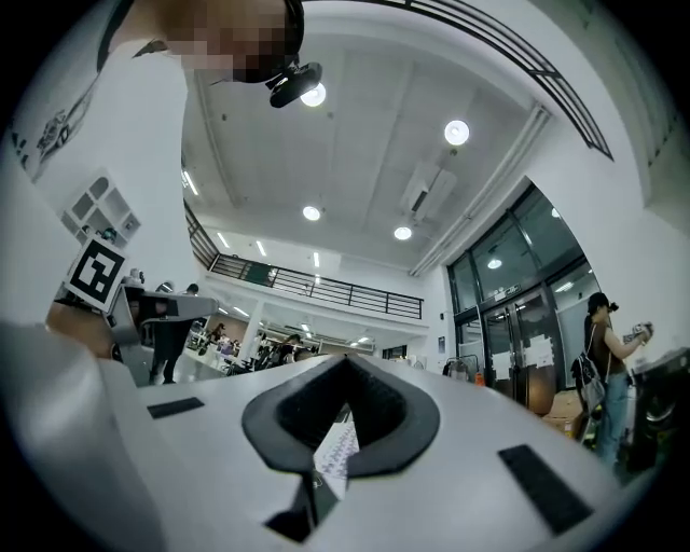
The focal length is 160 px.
How far into the scene is pixel x=356, y=243, counting from the camera? 7.22 meters
How far into the scene is pixel x=447, y=151, counting from the camera? 3.73 meters
How far into the scene is pixel x=388, y=164, counting from the camera? 4.49 meters
